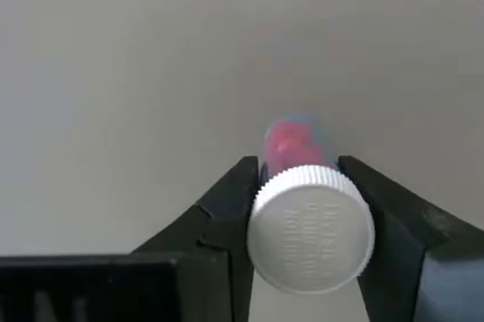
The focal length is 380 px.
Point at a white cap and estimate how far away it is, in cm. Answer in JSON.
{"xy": [310, 224], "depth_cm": 7.3}
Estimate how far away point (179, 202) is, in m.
0.181
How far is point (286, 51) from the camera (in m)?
0.146
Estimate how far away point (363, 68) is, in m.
0.139
